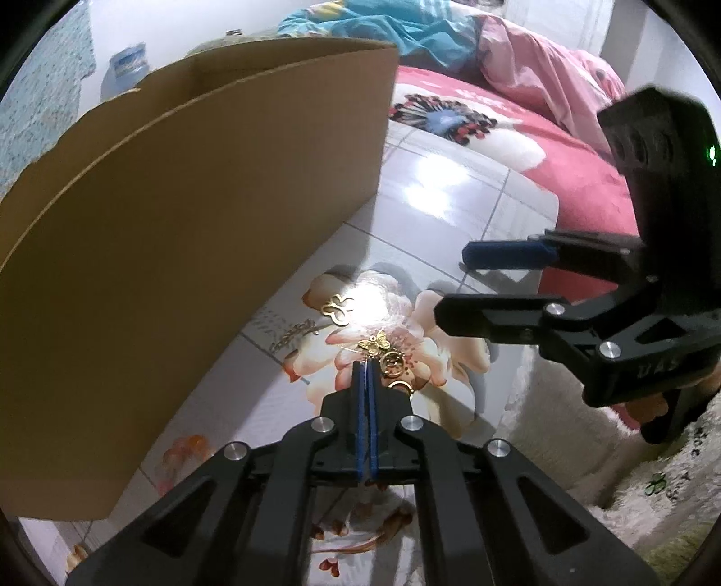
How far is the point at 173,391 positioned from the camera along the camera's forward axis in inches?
3.95

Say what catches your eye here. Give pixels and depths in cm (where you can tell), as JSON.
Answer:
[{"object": "glossy table", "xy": [451, 203], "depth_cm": 19.2}, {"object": "chain", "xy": [293, 336]}, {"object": "tall cardboard box", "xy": [180, 226], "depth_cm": 6.7}, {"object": "outline butterfly charm", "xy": [337, 309], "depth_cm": 14.7}, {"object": "butterfly pendant", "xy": [375, 344], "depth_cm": 13.8}]

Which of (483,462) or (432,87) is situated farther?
(432,87)

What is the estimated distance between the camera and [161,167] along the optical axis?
50 millimetres

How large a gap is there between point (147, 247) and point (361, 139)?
0.394 ft

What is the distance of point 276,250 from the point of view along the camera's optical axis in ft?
0.414

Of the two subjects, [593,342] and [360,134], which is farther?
[360,134]

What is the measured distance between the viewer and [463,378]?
131 millimetres

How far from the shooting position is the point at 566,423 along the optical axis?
0.131m

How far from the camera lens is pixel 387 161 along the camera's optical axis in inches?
8.24

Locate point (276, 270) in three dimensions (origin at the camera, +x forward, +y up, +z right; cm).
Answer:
(13.6, 1.7, -4.3)

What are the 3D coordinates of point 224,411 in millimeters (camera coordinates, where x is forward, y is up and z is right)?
(113, -51, -65)

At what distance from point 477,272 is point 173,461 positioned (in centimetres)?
20.5

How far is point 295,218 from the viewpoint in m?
0.125

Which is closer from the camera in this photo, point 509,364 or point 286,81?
point 286,81

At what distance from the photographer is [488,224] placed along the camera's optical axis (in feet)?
0.603

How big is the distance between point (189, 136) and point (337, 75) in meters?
0.066

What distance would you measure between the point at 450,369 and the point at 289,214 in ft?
0.357
